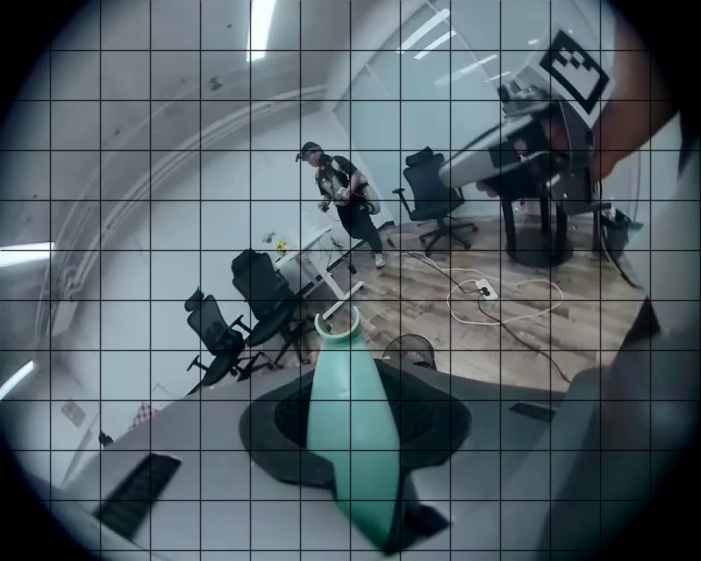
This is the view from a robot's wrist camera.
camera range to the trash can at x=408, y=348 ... 0.95 m
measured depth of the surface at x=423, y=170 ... 1.63 m
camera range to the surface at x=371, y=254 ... 2.44 m
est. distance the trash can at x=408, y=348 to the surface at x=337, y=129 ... 3.44 m
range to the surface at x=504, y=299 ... 0.81 m
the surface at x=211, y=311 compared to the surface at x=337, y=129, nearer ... the surface at x=211, y=311
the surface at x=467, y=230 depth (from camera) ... 1.60 m
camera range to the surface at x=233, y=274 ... 1.57 m
